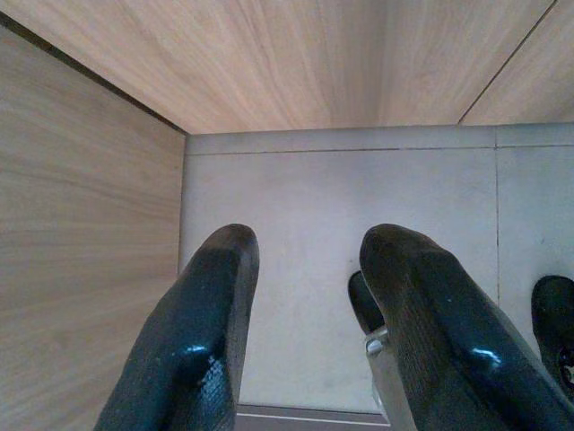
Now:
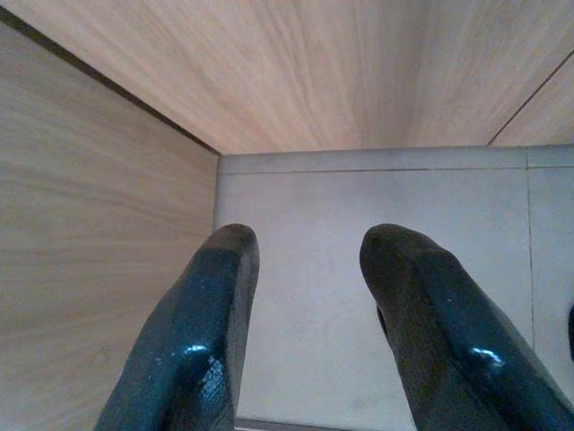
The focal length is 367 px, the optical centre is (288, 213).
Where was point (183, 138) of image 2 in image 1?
[145, 116]
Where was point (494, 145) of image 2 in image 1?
[464, 123]
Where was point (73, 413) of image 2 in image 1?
[26, 404]
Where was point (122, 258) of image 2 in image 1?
[78, 241]
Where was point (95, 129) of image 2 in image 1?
[41, 103]
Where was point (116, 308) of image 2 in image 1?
[72, 293]
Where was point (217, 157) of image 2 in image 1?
[184, 137]
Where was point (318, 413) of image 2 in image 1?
[291, 395]
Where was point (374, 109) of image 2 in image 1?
[342, 84]
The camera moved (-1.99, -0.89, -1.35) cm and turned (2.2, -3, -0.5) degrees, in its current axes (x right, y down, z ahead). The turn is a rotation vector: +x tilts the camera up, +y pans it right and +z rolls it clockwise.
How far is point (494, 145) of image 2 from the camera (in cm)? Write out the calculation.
Same point in image 1: (464, 123)
Lens distortion: small
Corrected for the turn = (464, 123) rotated by (-2.2, 3, 0.5) degrees = (487, 137)
Shift in y = 137 − 145 = -8 px, too small to triangulate
Depth ≈ 63.1 cm
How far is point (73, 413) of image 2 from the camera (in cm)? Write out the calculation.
Same point in image 1: (26, 404)
Lens distortion: small
Corrected for the turn = (26, 404) rotated by (-2.2, 3, 0.5) degrees = (47, 413)
Shift in x = 47 − 73 = -26 px
Pixels from centre = 47 − 288 = -241 px
Depth = (focal length × move right − pixels from centre × move ahead) / shift = (367 × (-1.99) − (-241) × (-1.35)) / (-26) = (-730.33 − 325.35) / (-26) = -1055.68 / (-26) = 40.6 cm
